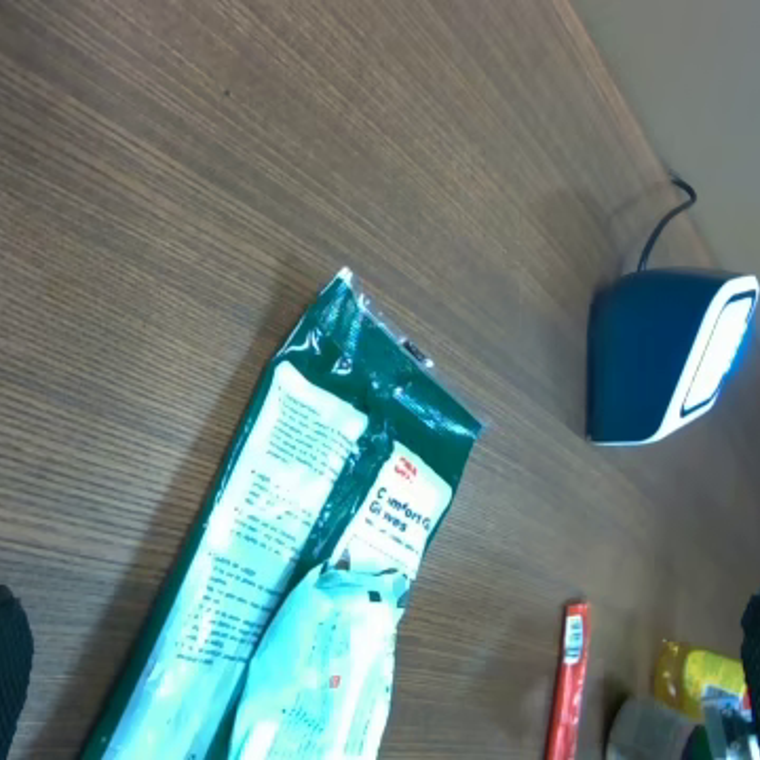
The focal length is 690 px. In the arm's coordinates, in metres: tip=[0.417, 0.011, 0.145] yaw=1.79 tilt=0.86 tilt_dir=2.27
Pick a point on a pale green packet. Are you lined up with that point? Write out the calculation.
Pale green packet: pixel (353, 442)
Spot straight below the gripper: (6, 454)
Gap right in the picture ≈ 0.134 m
Gap up in the picture ≈ -0.012 m
Picture right, in the arm's axes = (cos(yaw), sin(yaw)) = (cos(1.79), sin(1.79)) = (-0.217, 0.976)
Picture up, in the arm's axes = (-sin(yaw), cos(yaw)) = (-0.976, -0.217)
Move = gap right · picture right + gap up · picture up = 0.134 · (-0.217, 0.976) + (-0.012) · (-0.976, -0.217) = (-0.017, 0.133) m
Target = tip + move = (0.417, 0.011) + (-0.017, 0.133) = (0.400, 0.144) m
Distance to move = √((-0.017)² + 0.133²) = 0.134 m
Lined up (within 0.02 m)? 0.134 ≥ 0.02, so no
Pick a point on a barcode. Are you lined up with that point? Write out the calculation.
Barcode: pixel (575, 634)
Spot straight below the gripper: (6, 454)
Gap right in the picture ≈ 0.371 m
Gap up in the picture ≈ -0.187 m
Picture right, in the arm's axes = (cos(yaw), sin(yaw)) = (cos(1.79), sin(1.79)) = (-0.217, 0.976)
Picture up, in the arm's axes = (-sin(yaw), cos(yaw)) = (-0.976, -0.217)
Move = gap right · picture right + gap up · picture up = 0.371 · (-0.217, 0.976) + (-0.187) · (-0.976, -0.217) = (0.102, 0.403) m
Target = tip + move = (0.417, 0.011) + (0.102, 0.403) = (0.519, 0.414) m
Distance to move = √(0.102² + 0.403²) = 0.416 m
Lined up (within 0.02 m)? 0.416 ≥ 0.02, so no
